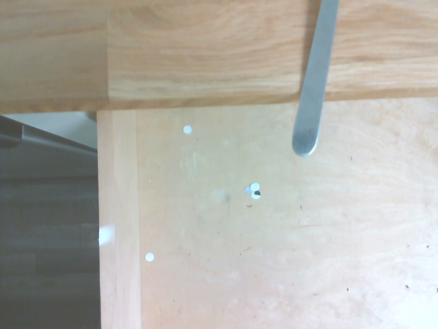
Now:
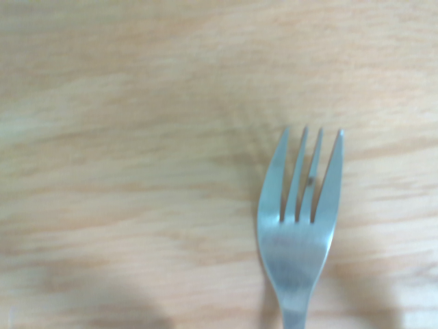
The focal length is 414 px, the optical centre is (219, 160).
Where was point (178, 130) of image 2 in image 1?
out of view
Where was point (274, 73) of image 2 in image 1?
out of view
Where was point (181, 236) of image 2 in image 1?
out of view
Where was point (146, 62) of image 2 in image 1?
out of view
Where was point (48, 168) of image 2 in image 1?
out of view
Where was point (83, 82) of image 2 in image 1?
out of view
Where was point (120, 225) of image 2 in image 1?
out of view
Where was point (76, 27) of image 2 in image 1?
out of view
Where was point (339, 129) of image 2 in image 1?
out of view
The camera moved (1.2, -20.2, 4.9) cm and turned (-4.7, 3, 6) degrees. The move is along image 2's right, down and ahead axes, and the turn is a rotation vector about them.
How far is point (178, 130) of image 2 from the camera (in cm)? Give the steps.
Same point in image 1: out of view, so can't triangulate
Depth by eye ≈ 15.5 cm
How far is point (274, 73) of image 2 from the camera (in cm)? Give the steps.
Same point in image 1: out of view, so can't triangulate
Depth by eye ≈ 15.6 cm
